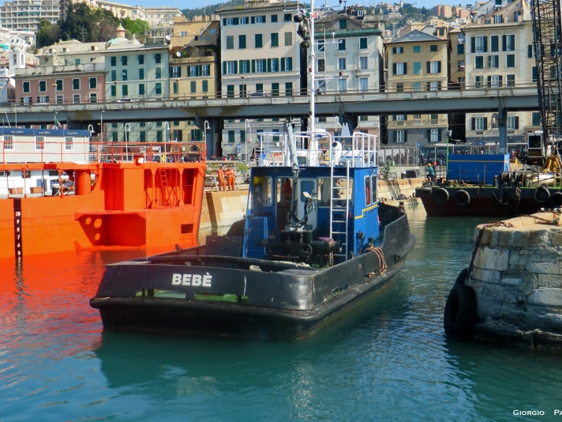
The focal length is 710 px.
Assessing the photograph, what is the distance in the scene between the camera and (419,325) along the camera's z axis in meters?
12.6

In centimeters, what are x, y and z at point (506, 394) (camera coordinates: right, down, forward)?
(292, 238, 918)

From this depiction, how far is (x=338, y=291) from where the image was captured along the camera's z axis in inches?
480

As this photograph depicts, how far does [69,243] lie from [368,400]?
1604 cm

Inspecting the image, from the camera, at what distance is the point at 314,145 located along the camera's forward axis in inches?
557

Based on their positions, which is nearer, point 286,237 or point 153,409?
point 153,409

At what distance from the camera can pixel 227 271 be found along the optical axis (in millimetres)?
10470

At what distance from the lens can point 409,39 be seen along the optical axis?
234 feet

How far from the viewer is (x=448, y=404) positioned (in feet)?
29.3

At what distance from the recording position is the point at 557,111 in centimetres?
3901

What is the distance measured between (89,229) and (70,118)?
39.8 meters

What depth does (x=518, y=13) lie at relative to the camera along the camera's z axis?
70.3 m

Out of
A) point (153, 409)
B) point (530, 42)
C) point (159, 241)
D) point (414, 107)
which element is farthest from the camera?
point (530, 42)

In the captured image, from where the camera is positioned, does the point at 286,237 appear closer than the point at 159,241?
Yes

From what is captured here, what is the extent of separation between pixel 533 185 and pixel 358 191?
22.7 metres

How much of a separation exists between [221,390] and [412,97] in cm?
4443

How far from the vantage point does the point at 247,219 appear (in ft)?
44.0

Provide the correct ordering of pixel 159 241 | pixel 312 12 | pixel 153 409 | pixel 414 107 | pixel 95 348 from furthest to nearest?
pixel 414 107 → pixel 159 241 → pixel 312 12 → pixel 95 348 → pixel 153 409

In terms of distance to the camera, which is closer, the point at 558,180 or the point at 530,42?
the point at 558,180

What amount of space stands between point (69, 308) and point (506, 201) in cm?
2444

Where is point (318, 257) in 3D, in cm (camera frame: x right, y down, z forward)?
(70, 86, 1326)

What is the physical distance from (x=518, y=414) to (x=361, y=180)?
244 inches

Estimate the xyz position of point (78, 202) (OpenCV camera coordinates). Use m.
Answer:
(-6.67, -0.27, 23.34)
